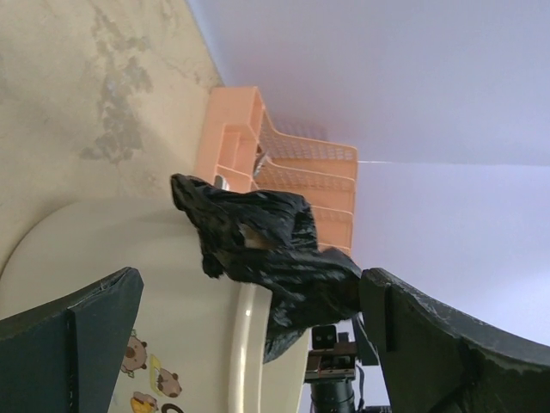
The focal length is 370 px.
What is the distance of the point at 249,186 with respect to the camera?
0.700m

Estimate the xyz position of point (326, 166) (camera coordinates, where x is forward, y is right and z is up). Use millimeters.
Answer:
(923, 129, 99)

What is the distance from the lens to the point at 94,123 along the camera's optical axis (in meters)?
0.416

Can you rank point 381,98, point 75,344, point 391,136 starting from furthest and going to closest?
point 391,136, point 381,98, point 75,344

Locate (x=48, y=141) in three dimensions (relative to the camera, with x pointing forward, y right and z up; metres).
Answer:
(0.357, -0.221, 0.063)

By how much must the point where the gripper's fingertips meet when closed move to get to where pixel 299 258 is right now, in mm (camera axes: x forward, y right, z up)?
(28, 20, 2)

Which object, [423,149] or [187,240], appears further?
[423,149]

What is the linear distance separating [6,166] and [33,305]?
4.88 inches

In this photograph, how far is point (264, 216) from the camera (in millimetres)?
270

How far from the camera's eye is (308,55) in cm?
69.9

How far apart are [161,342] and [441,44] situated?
64.6 cm

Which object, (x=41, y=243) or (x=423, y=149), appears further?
(x=423, y=149)

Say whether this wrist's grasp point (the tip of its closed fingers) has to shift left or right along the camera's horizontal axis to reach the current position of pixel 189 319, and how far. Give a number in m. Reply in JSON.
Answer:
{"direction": "left", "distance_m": 0.049}

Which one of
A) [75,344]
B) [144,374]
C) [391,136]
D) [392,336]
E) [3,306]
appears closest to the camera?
[75,344]

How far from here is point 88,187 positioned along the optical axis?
1.356 ft

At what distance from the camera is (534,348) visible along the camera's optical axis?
0.236 feet

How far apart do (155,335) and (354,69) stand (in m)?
0.629

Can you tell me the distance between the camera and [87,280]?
0.280 m

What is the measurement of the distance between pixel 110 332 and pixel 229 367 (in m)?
0.134

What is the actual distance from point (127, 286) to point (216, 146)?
1.827ft

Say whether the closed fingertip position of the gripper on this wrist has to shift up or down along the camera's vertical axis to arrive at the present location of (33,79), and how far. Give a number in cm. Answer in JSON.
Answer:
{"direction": "up", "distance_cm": 14.3}

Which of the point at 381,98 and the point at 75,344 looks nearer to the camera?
the point at 75,344

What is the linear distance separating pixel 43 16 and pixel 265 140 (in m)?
0.573

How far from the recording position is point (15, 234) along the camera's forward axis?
12.91 inches

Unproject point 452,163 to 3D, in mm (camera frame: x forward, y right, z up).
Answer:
(969, 466, 112)

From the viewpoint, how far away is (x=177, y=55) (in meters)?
0.582

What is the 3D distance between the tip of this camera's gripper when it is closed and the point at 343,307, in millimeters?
64
